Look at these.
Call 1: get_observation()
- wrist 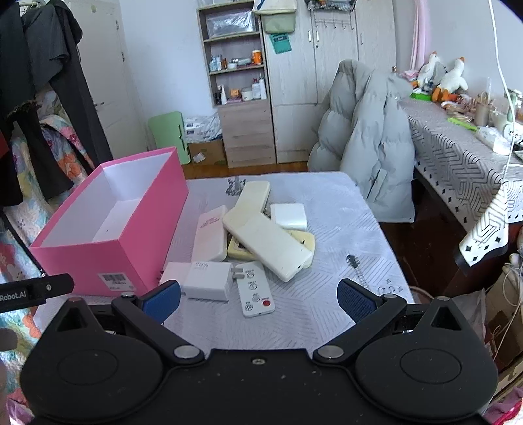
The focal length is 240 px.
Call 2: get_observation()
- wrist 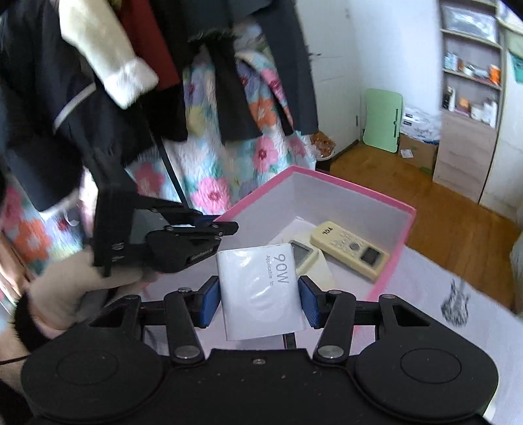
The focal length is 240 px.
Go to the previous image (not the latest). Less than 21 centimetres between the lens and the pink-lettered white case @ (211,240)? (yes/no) no
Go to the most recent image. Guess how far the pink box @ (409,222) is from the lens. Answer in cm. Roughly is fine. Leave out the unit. 25
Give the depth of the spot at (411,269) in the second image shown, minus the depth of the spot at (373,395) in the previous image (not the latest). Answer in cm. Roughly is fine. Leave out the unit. 28
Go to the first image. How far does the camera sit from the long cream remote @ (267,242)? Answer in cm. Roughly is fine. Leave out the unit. 32
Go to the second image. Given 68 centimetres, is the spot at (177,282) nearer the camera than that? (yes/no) yes
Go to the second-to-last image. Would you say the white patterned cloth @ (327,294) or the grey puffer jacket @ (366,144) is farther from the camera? grey puffer jacket
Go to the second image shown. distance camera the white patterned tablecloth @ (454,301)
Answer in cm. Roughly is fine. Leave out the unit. 26
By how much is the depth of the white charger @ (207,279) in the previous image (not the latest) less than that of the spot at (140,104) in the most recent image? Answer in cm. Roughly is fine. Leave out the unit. 19
